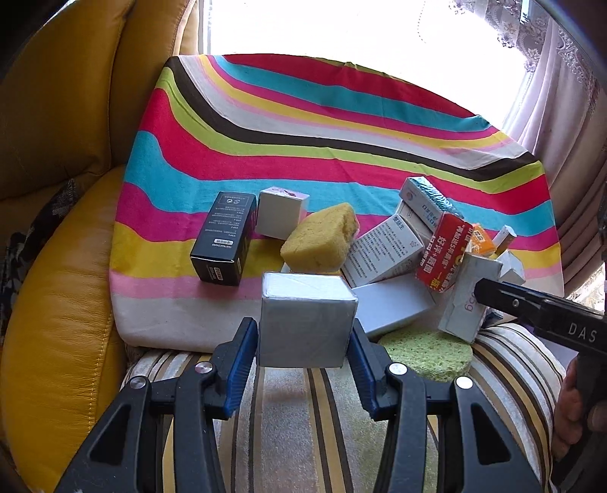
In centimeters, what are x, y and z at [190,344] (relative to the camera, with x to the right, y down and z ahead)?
(-9.0, 6.8, 16.9)

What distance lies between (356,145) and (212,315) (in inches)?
15.40

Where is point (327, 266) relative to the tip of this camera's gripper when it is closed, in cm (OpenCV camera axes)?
(2.0, -3.2, 3.7)

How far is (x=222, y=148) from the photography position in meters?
0.320

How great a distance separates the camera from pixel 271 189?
215 millimetres

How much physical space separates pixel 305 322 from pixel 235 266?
9.8 centimetres

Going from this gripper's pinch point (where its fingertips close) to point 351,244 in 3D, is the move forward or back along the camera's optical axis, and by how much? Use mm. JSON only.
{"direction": "forward", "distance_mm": 59}

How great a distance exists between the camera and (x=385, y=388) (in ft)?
0.231

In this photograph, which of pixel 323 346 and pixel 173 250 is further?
pixel 173 250

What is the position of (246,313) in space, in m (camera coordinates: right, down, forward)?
(-0.044, 0.043, 0.190)

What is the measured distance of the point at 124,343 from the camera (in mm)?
172

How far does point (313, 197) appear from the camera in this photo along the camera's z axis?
285mm

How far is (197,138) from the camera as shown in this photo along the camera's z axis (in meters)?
0.286

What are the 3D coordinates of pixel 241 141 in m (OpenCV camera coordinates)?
(-0.096, -0.202, 0.346)

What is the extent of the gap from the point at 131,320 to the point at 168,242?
0.091m

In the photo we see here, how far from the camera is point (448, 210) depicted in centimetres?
18.3

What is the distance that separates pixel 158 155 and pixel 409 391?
0.995 feet

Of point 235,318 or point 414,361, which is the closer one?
point 414,361

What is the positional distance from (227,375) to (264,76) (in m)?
0.597

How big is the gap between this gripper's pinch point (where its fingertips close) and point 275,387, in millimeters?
47

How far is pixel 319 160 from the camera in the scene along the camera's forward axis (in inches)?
13.49

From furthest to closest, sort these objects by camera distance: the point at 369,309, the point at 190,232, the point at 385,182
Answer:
the point at 385,182 → the point at 190,232 → the point at 369,309

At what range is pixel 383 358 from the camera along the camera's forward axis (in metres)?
0.086

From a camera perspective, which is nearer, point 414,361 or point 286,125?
point 414,361

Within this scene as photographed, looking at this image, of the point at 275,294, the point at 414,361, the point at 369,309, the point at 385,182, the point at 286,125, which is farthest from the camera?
the point at 286,125

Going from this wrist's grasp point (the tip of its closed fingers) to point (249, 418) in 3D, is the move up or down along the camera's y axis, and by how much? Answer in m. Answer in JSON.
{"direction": "down", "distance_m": 0.052}

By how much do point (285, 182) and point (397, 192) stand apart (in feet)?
0.552
